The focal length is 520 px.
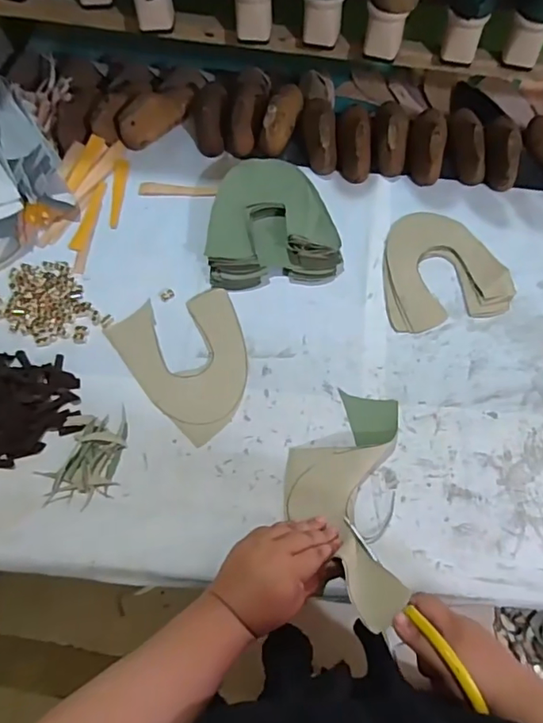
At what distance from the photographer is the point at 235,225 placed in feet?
2.261

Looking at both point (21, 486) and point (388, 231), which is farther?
point (388, 231)

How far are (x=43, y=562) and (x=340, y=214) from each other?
0.567 m

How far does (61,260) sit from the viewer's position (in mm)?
728

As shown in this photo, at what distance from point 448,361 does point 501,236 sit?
20.6cm

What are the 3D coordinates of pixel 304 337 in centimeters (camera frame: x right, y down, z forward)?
(4.3, -3.1, 66.8)

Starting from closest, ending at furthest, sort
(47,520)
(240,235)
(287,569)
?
(287,569)
(47,520)
(240,235)

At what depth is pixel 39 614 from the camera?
141.8cm

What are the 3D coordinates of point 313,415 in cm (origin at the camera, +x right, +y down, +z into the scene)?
(5.1, 6.5, 62.0)

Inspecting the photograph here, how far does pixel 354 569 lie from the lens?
516mm

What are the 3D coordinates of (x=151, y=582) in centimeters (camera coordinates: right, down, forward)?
(-12.5, 23.3, 55.8)

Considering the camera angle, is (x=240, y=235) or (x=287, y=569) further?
(x=240, y=235)

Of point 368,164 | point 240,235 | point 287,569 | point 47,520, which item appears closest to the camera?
point 287,569

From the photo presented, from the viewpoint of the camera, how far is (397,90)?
1014 mm

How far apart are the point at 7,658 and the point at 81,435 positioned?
3.149 ft

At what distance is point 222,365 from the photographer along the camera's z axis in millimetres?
653

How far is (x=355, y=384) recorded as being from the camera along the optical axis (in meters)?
0.632

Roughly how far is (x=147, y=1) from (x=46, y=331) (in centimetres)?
44.6

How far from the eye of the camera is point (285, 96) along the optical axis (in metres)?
0.789

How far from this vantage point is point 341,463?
1.925 feet

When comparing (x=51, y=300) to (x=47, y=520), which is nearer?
(x=47, y=520)

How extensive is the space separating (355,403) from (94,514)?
1.049 feet

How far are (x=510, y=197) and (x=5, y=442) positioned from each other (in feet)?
2.443
